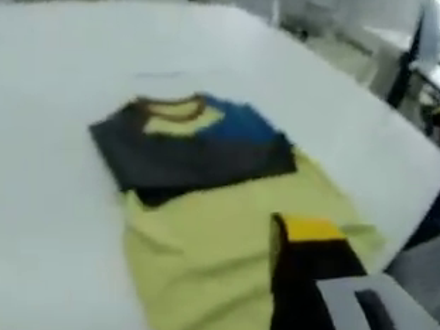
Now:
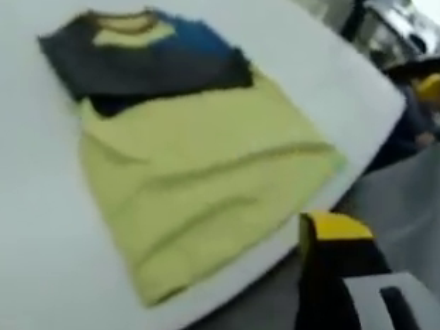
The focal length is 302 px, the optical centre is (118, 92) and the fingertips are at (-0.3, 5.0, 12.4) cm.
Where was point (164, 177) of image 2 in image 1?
[201, 267]
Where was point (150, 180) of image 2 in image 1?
[188, 270]
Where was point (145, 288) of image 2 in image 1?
out of view
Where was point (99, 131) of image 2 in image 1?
[143, 222]
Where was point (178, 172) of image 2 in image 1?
[215, 262]
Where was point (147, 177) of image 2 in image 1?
[185, 267]
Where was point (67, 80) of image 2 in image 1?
[114, 169]
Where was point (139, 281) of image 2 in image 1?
out of view
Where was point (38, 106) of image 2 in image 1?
[85, 194]
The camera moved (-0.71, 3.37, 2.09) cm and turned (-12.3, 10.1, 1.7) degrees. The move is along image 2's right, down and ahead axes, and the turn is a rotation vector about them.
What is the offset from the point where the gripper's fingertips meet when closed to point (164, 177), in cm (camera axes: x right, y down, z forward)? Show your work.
In image 1: (201, 267)
Lens distortion: too large to triangulate
Depth: about 29.8 cm
Right of the camera: about 4.7 cm
Down from the camera: about 8.7 cm
From the fingertips = (right, down, depth) - fingertips = (4.7, 8.7, 29.8) - (-0.3, 5.0, 12.4) = (5.0, 3.7, 17.4) cm
If I closed now, would that point be between the fingertips? no
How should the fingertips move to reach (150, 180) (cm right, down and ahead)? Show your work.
In image 1: (188, 270)
Lens distortion: too large to triangulate
Depth: about 29.4 cm
Right of the camera: about 3.2 cm
Down from the camera: about 8.9 cm
From the fingertips = (right, down, depth) - fingertips = (3.2, 8.9, 29.4) - (-0.3, 5.0, 12.4) = (3.5, 3.9, 17.0) cm
If I closed now, would that point be between the fingertips? no
